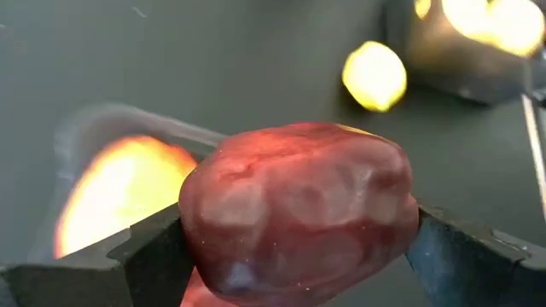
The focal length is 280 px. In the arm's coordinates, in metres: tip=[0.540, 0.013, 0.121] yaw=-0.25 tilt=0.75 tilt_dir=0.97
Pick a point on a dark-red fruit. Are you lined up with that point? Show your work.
Dark-red fruit: pixel (298, 209)
Spot straight below the gripper: (300, 204)
Offset right in the image: about -0.017 m
Offset up in the image: about -0.009 m
Image right, in the arm's axes = (cos(yaw), sin(yaw)) = (cos(-0.25), sin(-0.25)) = (0.969, -0.247)
Image up, in the arm's axes = (-sin(yaw), cos(yaw)) = (0.247, 0.969)
Move = offset right * image right + offset up * image up = -0.017 * (0.969, -0.247) + (-0.009) * (0.247, 0.969) = (-0.019, -0.005) m
Target = tip + move = (0.540, 0.013) + (-0.019, -0.005) = (0.521, 0.008) m
Distance to move = sqrt((-0.019)^2 + (-0.005)^2) = 0.01965 m
Lined up (within 0.02 m)? 0.01965 < 0.02, so yes
